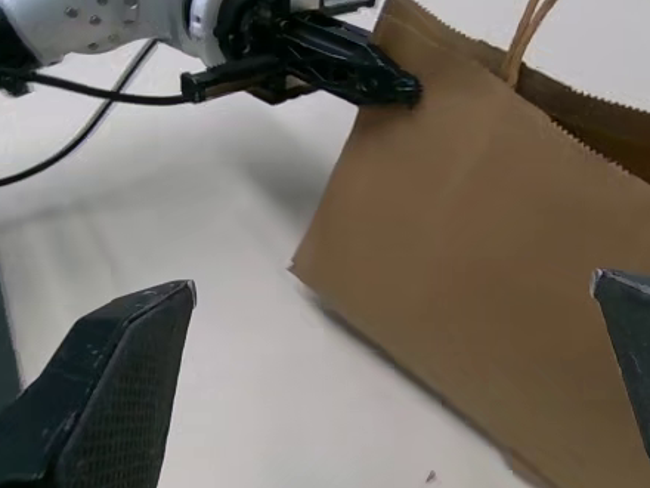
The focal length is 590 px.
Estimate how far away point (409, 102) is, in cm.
24.4
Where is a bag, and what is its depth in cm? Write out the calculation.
Pixel: (473, 210)
Endpoints: (508, 450), (629, 108)
Size in pixels = √((629 − 508)² + (450 − 108)²) = 363 px
True size ≈ 16.0 cm
Depth = focal length × true size ÷ size in pixels = 590 × 16.0 ÷ 363 = 26.0 cm
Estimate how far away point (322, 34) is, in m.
0.261
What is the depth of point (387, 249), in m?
0.274
